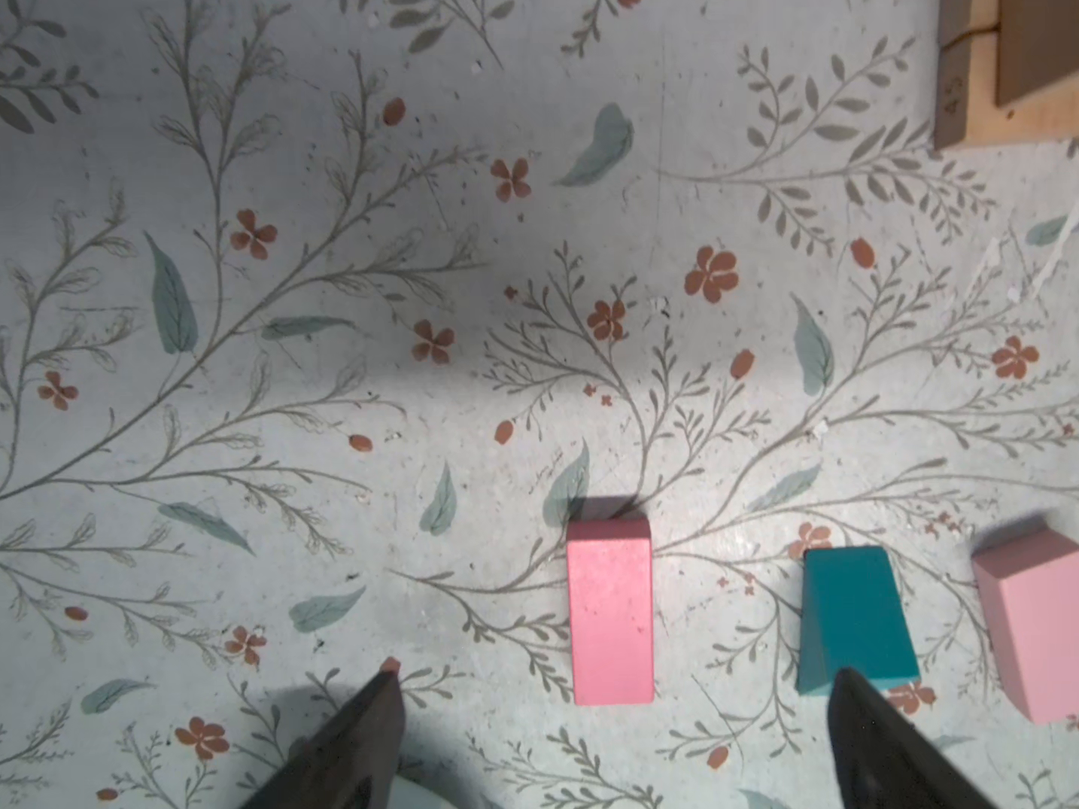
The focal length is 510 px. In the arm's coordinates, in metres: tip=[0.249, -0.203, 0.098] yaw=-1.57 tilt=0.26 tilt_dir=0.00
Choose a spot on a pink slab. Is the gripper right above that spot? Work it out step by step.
Pink slab: pixel (611, 562)
Spot straight below the gripper: (609, 521)
Error right in the image: about 0.000 m
Error up in the image: about -0.012 m
Image right, in the arm's axes = (cos(yaw), sin(yaw)) = (cos(-1.57), sin(-1.57)) = (0.001, -1.000)
Image up, in the arm's axes = (-sin(yaw), cos(yaw)) = (1.000, 0.001)
Move = error right * image right + error up * image up = 0.000 * (0.001, -1.000) + (-0.012) * (1.000, 0.001) = (-0.012, 0.000) m
Goal = tip + move = (0.249, -0.203) + (-0.012, 0.000) = (0.237, -0.203) m
Length of the move = sqrt((-0.012)^2 + 0.000^2) = 0.012 m
Lined up (within 0.02 m)? 0.012 < 0.02, so yes
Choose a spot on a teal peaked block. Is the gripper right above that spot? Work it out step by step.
Teal peaked block: pixel (852, 631)
Spot straight below the gripper: (609, 521)
Error right in the image: about 0.081 m
Error up in the image: about -0.033 m
Image right, in the arm's axes = (cos(yaw), sin(yaw)) = (cos(-1.57), sin(-1.57)) = (0.001, -1.000)
Image up, in the arm's axes = (-sin(yaw), cos(yaw)) = (1.000, 0.001)
Move = error right * image right + error up * image up = 0.081 * (0.001, -1.000) + (-0.033) * (1.000, 0.001) = (-0.033, -0.081) m
Goal = tip + move = (0.249, -0.203) + (-0.033, -0.081) = (0.216, -0.284) m
Length of the move = sqrt((-0.033)^2 + (-0.081)^2) = 0.087 m
Lined up (within 0.02 m)? 0.087 >= 0.02, so no
